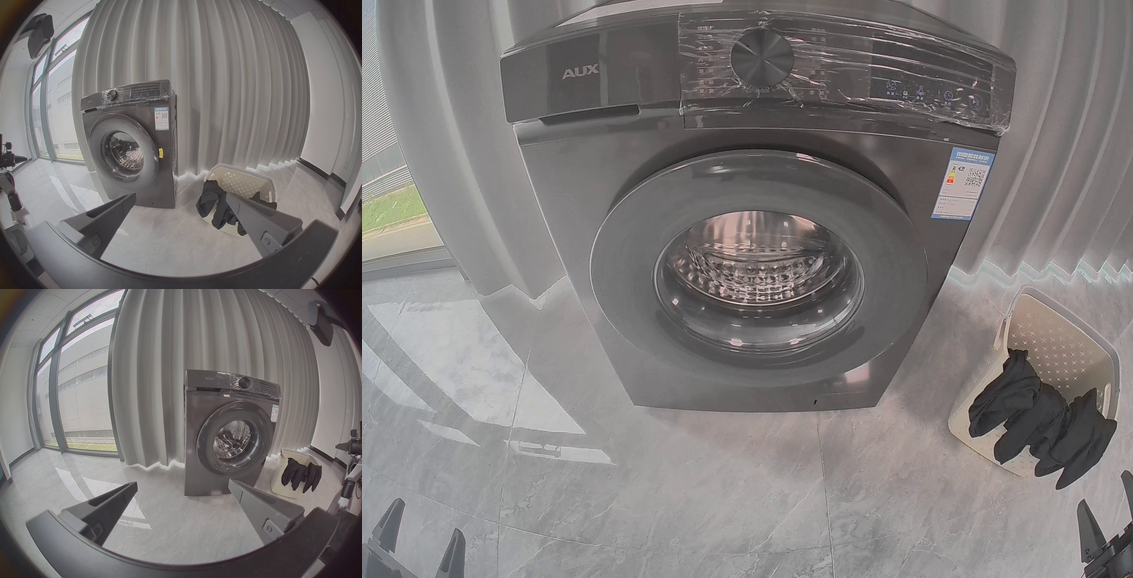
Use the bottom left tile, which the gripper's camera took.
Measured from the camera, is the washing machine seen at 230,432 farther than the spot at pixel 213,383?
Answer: yes
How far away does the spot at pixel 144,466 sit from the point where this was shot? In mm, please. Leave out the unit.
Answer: 1040
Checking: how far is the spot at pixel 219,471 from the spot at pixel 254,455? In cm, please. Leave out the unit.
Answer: 24.8
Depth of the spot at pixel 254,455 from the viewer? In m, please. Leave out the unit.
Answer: 0.512
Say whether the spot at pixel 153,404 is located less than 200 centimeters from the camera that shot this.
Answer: yes
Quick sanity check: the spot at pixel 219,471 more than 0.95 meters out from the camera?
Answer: no
